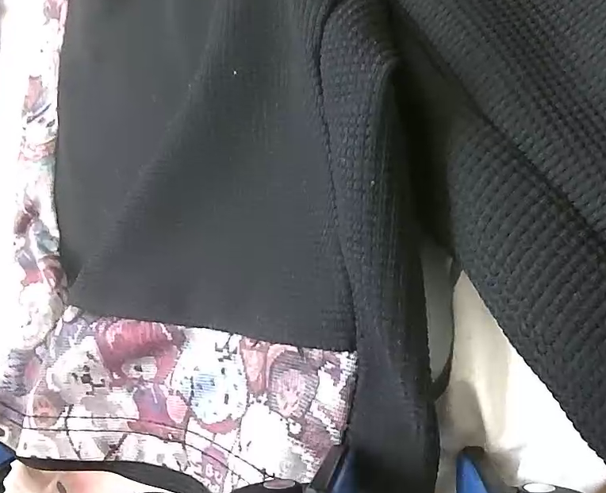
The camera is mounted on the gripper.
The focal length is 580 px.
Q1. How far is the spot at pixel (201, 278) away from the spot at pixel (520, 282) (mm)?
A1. 130 millimetres

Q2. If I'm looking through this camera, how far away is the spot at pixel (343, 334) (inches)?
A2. 6.5 inches

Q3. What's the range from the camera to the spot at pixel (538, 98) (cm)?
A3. 12.2 centimetres

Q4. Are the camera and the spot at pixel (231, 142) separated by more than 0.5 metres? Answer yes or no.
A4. No

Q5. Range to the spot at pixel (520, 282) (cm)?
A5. 11.1 centimetres

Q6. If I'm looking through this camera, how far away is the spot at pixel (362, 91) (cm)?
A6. 12.8 centimetres

